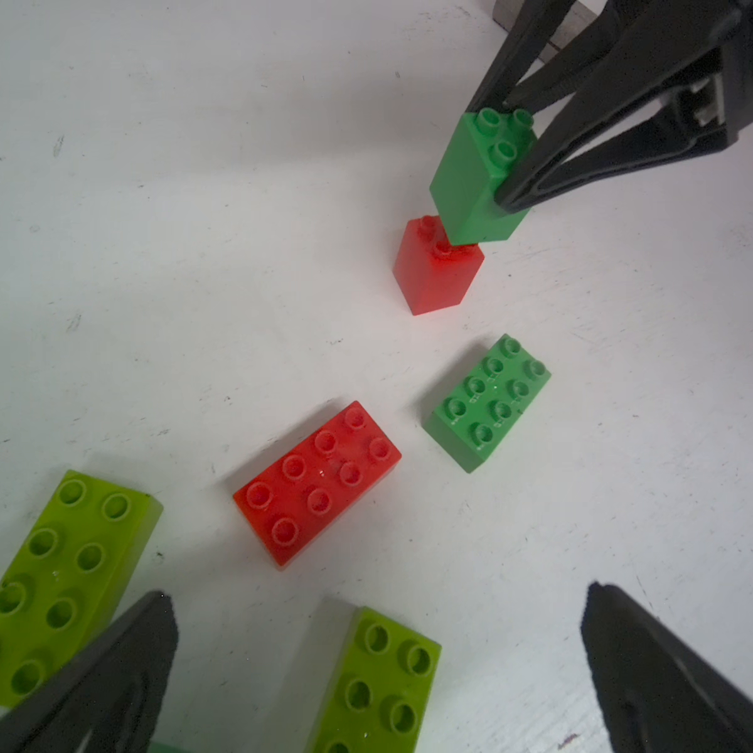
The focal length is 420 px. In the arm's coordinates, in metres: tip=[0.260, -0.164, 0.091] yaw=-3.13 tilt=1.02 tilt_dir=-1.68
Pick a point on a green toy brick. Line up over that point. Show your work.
Green toy brick: at (477, 414)
Going straight down, the gripper lands at: (345, 623)
Offset right in the picture ≈ 0.056 m
Offset up in the picture ≈ 0.079 m
Picture right, in the arm's axes = (cos(yaw), sin(yaw)) = (cos(-3.13), sin(-3.13)) = (-1.000, -0.012)
Picture up, in the arm's axes = (-sin(yaw), cos(yaw)) = (0.012, -1.000)
Move = offset right × picture right + offset up × picture up = 0.056 × (-1.000, -0.012) + 0.079 × (0.012, -1.000) = (-0.055, -0.080) m
Target = tip + move = (0.260, -0.164) + (-0.055, -0.080) = (0.205, -0.244) m
Length of the move = √((-0.055)² + (-0.080)²) = 0.097 m
Lined up before moving (within 0.02 m)? 0.097 ≥ 0.02, so no
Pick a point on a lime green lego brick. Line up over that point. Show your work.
Lime green lego brick: at (59, 592)
Going straight down, the gripper lands at: (345, 623)
Offset right in the picture ≈ -0.095 m
Offset up in the picture ≈ 0.008 m
Picture right, in the arm's axes = (cos(yaw), sin(yaw)) = (cos(-3.13), sin(-3.13)) = (-1.000, -0.012)
Picture up, in the arm's axes = (-sin(yaw), cos(yaw)) = (0.012, -1.000)
Move = offset right × picture right + offset up × picture up = -0.095 × (-1.000, -0.012) + 0.008 × (0.012, -1.000) = (0.095, -0.007) m
Target = tip + move = (0.260, -0.164) + (0.095, -0.007) = (0.355, -0.171) m
Length of the move = √(0.095² + (-0.007)²) = 0.095 m
Lined up before moving (within 0.02 m)? 0.095 ≥ 0.02, so no
